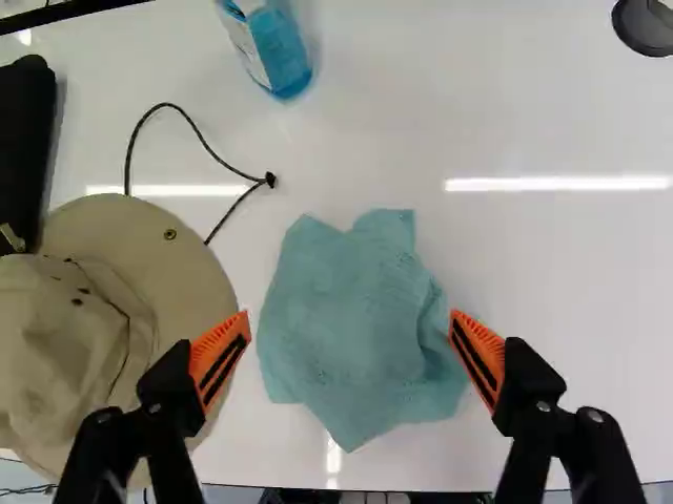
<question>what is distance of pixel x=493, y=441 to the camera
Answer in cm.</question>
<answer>23.7 centimeters</answer>
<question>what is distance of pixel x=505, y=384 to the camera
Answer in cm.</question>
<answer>10.7 centimeters</answer>
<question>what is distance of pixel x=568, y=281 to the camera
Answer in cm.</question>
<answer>24.9 centimeters</answer>
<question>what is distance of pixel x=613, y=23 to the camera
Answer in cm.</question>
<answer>27.9 centimeters</answer>
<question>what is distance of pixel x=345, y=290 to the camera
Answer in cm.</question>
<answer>22.5 centimeters</answer>
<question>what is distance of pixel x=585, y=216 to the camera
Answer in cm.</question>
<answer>25.6 centimeters</answer>
